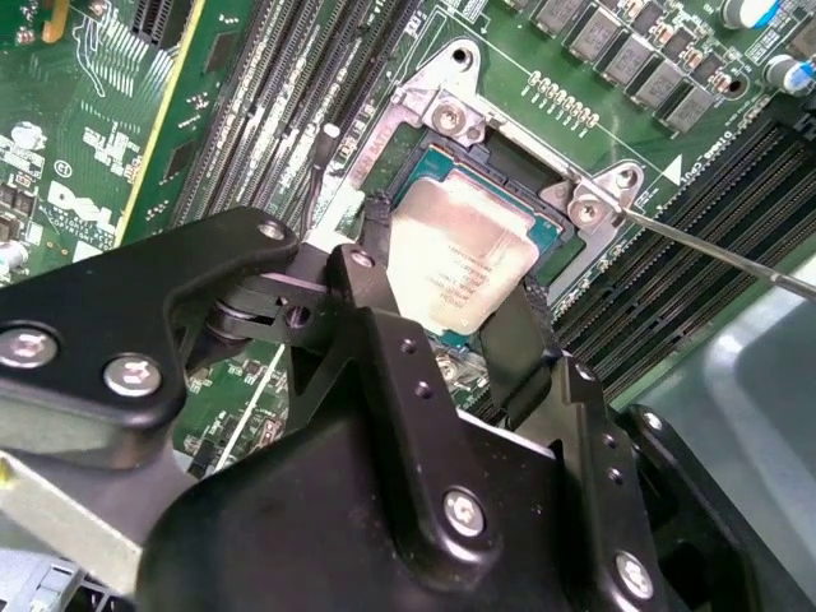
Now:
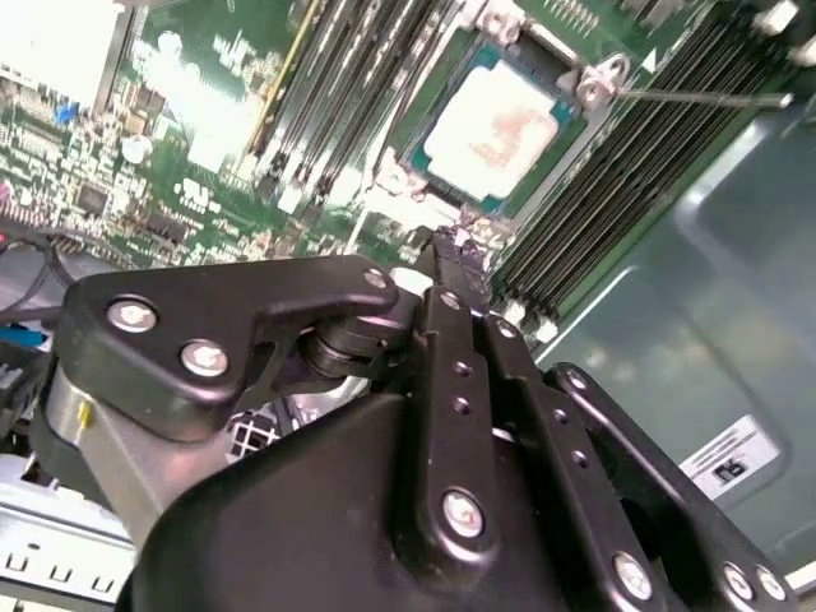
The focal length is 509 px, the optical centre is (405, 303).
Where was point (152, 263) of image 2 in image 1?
hidden
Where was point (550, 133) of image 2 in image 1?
[529, 259]
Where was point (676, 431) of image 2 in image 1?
out of view
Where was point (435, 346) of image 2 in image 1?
on the gripper
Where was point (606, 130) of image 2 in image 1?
[610, 254]
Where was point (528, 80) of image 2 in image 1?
[497, 194]
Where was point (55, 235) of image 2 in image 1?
out of view
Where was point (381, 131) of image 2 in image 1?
hidden
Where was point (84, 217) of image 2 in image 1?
out of view
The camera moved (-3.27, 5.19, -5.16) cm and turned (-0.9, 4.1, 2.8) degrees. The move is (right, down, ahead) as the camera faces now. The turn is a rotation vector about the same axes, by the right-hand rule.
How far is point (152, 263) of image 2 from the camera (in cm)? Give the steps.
Same point in image 1: hidden, so can't triangulate
Depth by eye ~ 23.9 cm
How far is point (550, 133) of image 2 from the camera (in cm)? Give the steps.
Same point in image 1: (529, 259)
Lens distortion: small
Without the rotation = (529, 259) rotated by (0.9, -4.1, -2.8) degrees = (489, 247)
Shift in y = 247 - 133 = 114 px
Pixels from centre = 247 - 303 = -56 px
Depth = (focal length * move down - pixels from centre * move ahead) / shift = (509 * 5.19 - (-56) * (-5.16)) / 114 = (2641.71 - 288.96) / 114 = 2352.75 / 114 = 20.6 cm
